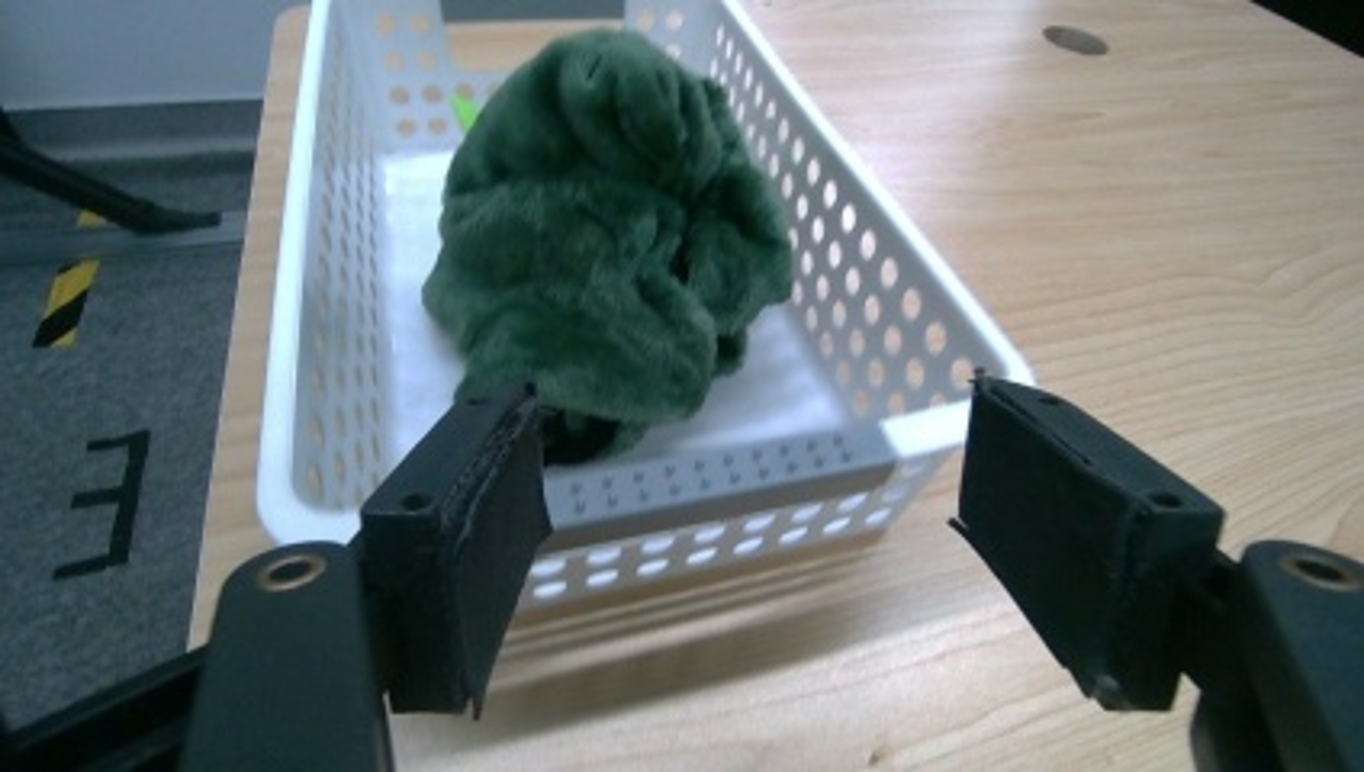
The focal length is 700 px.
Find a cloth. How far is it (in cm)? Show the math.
Position in the image: (603, 242)
Edges: (457, 151), (741, 350)
Size in pixels = √((741 - 457)² + (350 - 151)²) = 347 px
Physical size ≈ 11.0 cm
Depth = focal length · physical size / size in pixels = 700 · 11.0 / 347 = 22.2 cm
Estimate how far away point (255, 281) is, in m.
0.270
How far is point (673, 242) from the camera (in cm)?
21.2
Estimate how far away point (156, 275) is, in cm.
108.3
